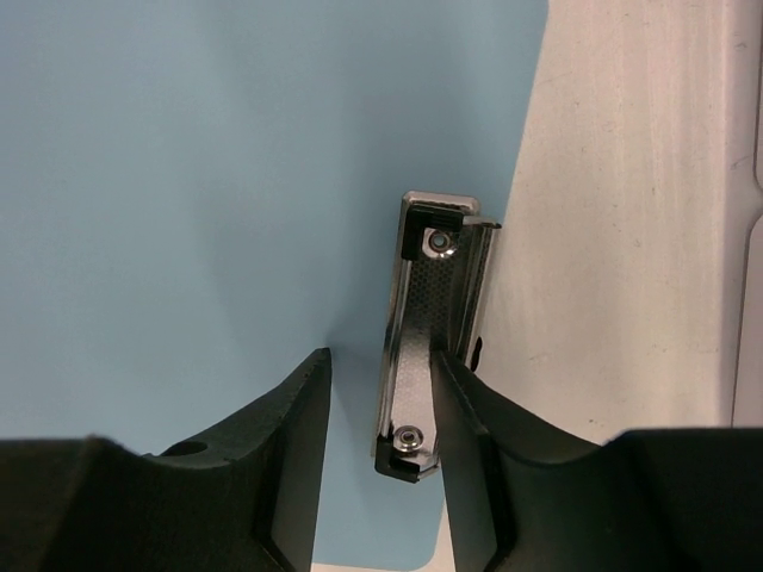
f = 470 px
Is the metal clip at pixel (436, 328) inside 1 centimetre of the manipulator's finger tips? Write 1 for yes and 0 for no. 0
